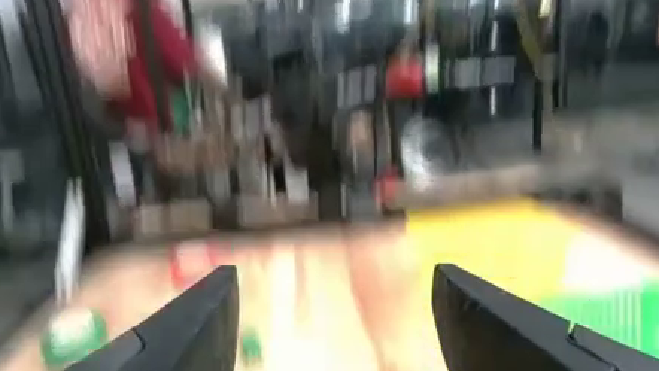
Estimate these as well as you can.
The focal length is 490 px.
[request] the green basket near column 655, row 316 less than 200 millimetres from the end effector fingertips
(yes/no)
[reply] No.
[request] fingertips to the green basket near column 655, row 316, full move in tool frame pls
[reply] Right: 273 millimetres, down: 159 millimetres and forward: 234 millimetres.
